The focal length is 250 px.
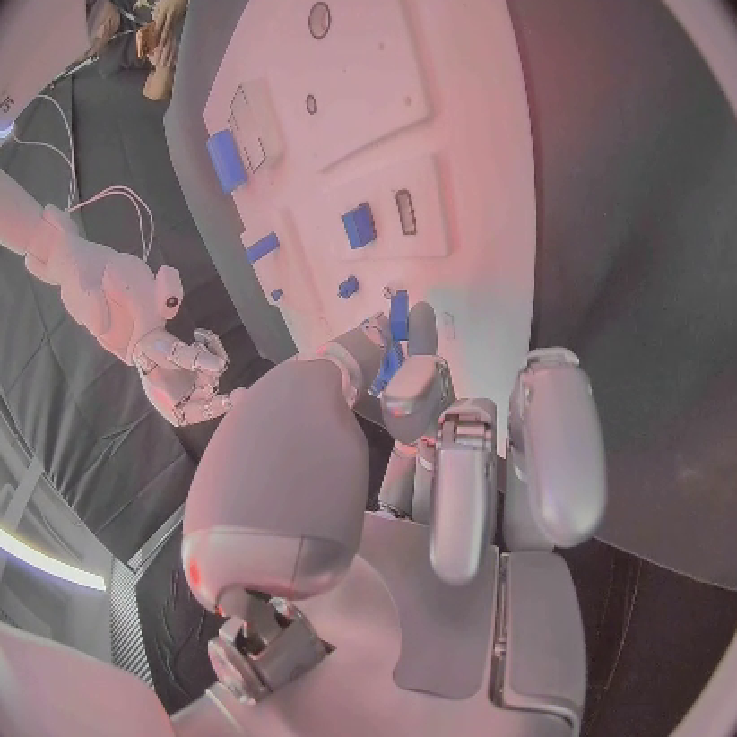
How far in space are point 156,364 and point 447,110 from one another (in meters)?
0.345

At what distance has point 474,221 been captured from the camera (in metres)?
0.125

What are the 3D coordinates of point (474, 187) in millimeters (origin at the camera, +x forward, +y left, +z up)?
(114, -58, 80)

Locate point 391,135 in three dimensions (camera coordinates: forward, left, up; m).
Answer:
(0.126, -0.014, 0.116)

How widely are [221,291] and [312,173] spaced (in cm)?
105.3

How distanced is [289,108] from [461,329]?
203 mm

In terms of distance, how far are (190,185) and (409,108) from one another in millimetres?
603

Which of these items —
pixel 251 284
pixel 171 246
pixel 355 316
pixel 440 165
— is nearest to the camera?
pixel 440 165

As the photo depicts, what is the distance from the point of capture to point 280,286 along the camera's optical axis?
32.1cm

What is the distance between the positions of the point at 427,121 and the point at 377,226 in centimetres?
7.0

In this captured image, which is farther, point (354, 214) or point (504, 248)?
point (354, 214)

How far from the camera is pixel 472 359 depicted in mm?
182

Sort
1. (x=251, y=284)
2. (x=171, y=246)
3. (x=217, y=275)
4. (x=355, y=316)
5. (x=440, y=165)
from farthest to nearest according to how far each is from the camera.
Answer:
(x=217, y=275) > (x=171, y=246) > (x=251, y=284) > (x=355, y=316) > (x=440, y=165)

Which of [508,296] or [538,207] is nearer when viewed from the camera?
[538,207]

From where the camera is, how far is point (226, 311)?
1.060 metres

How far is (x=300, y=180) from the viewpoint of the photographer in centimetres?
20.0

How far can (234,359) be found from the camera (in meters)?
1.156

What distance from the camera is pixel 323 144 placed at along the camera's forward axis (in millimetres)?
154

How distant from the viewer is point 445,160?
4.54 inches

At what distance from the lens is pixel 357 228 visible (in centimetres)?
16.0

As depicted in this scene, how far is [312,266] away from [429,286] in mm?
149

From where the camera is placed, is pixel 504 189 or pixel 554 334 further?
pixel 554 334

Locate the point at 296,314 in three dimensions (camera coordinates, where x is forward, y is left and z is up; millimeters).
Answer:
(378, 115, 69)
